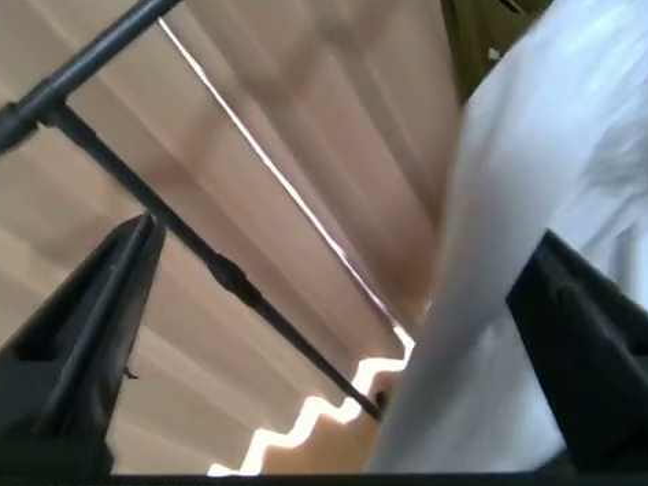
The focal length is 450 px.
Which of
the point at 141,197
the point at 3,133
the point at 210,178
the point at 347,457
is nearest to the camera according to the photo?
the point at 3,133

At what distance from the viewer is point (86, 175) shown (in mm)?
719

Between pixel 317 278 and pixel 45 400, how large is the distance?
986 millimetres

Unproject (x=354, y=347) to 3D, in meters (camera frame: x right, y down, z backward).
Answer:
(0.083, 0.301, -1.305)

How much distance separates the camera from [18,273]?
0.751 metres

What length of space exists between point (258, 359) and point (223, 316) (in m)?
0.200

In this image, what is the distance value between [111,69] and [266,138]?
270 mm

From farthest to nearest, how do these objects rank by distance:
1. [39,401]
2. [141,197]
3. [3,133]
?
1. [141,197]
2. [3,133]
3. [39,401]

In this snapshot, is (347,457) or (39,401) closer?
(39,401)

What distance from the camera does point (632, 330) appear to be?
0.112m

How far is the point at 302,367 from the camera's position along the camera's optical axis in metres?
1.215

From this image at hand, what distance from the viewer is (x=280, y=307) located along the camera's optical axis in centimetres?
105.9

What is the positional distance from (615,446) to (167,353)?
100.6cm

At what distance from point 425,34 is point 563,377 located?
851mm

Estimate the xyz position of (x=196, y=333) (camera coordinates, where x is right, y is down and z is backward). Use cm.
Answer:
(-29.4, 20.8, -100.6)

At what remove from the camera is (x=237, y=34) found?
0.711 metres

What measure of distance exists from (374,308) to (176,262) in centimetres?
53.9

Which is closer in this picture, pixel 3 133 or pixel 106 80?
pixel 3 133

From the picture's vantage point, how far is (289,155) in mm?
824

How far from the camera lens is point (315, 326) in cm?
117.6

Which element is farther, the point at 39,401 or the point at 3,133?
the point at 3,133

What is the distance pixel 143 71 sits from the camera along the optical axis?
67.5 centimetres

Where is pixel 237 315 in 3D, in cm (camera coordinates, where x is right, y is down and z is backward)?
(-20.1, 16.7, -101.9)
